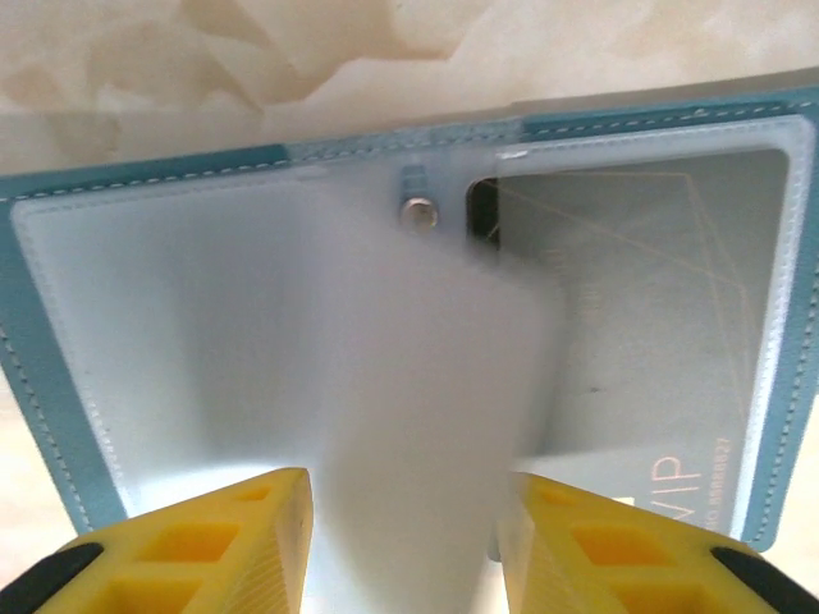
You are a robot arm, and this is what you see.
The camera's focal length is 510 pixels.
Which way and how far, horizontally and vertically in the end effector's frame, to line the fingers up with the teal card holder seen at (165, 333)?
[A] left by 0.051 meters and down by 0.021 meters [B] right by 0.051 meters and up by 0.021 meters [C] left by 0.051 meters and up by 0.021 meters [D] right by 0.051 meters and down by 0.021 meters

[C]

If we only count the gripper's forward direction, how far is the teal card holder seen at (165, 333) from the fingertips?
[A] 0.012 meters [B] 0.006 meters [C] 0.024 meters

[C]

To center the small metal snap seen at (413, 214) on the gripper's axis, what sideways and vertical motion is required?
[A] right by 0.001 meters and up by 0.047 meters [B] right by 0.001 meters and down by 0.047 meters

[A]

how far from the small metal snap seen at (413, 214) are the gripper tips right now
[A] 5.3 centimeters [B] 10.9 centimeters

[A]

